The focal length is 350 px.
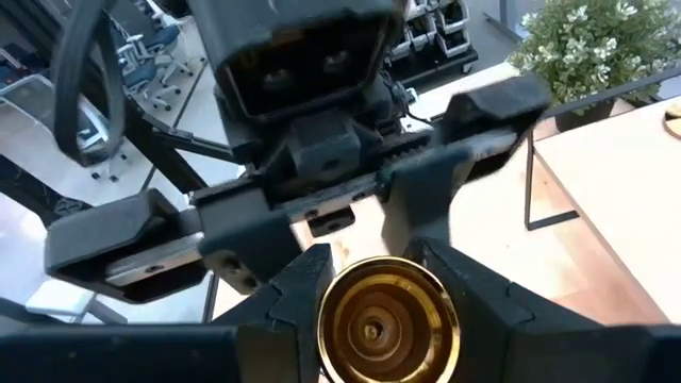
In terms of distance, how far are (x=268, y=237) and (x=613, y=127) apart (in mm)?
371

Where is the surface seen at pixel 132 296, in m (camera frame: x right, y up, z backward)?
(-0.080, -0.039, -0.130)

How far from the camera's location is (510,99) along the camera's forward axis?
0.127 m

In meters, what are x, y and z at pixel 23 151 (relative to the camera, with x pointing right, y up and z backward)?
(-3.018, 0.410, -3.224)

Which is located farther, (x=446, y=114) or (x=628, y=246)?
(x=628, y=246)

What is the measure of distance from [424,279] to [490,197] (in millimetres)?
477

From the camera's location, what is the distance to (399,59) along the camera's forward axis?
2.193 metres

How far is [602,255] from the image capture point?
0.400m

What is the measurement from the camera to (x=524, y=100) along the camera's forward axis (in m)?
0.126

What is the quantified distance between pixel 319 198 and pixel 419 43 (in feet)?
7.537

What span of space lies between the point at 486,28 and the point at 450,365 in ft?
9.106

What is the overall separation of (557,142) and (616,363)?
367 millimetres

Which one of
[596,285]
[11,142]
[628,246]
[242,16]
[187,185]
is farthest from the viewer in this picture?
[11,142]

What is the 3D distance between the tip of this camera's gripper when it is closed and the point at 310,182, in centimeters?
3.4

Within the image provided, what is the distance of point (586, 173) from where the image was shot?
0.310 m

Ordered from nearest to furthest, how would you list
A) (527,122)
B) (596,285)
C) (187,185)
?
(527,122), (596,285), (187,185)

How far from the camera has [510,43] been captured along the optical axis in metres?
2.149

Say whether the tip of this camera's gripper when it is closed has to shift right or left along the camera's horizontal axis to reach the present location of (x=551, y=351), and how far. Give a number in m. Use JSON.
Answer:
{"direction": "right", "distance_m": 0.019}

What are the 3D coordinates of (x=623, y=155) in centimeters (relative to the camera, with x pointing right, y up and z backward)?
(25.3, 3.5, -30.8)

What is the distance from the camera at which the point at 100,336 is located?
3.5 cm

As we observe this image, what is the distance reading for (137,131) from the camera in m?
0.532

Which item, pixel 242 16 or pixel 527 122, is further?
pixel 527 122

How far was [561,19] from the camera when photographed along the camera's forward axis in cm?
41.1

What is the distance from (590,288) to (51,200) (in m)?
0.806

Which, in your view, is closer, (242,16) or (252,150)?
(242,16)

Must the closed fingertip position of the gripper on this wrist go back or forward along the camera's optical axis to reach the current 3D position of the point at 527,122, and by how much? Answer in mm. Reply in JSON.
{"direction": "forward", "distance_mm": 23}

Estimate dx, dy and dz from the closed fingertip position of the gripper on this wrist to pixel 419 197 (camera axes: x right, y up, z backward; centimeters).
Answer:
(1.6, 1.8, -1.0)
